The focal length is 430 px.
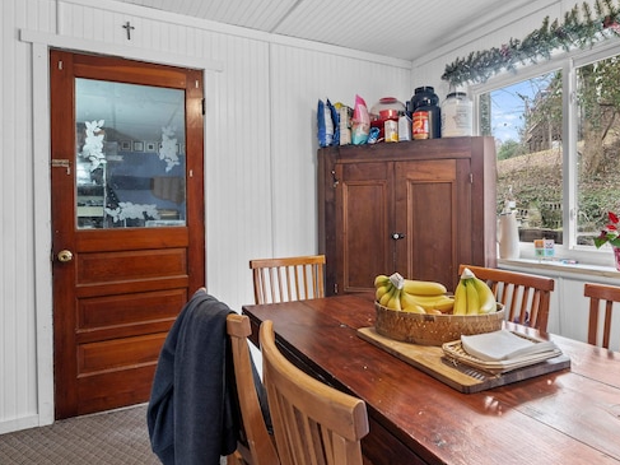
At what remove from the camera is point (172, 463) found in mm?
1383

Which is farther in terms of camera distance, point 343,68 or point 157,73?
point 343,68

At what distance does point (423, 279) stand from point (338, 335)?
4.98 ft

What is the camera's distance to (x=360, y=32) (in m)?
3.16

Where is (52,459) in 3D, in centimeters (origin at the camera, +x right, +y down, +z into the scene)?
(-127, 112, 222)

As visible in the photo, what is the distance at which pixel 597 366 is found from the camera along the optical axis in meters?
1.17

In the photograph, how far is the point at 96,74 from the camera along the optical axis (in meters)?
2.67

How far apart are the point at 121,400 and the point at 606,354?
8.57 feet

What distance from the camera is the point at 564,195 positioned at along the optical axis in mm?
2630

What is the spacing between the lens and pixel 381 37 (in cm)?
324

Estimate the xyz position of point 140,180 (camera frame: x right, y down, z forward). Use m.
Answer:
(-1.08, -0.33, 2.81)

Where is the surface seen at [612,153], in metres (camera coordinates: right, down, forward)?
(1.73, -0.45, 2.39)

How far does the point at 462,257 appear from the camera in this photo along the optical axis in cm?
274

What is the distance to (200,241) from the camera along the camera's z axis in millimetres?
2956

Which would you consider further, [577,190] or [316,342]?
[577,190]

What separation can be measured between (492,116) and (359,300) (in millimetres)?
1977

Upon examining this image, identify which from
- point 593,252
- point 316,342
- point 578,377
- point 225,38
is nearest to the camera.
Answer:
point 578,377

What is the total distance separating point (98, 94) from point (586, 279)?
3016 mm

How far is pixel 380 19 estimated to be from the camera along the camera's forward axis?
2945 mm

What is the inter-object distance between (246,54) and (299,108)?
1.77 feet

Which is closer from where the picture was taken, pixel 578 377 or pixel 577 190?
pixel 578 377

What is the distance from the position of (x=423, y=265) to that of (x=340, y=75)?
1.66 meters

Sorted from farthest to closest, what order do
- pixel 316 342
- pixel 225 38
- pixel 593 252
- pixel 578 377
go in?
pixel 225 38 → pixel 593 252 → pixel 316 342 → pixel 578 377
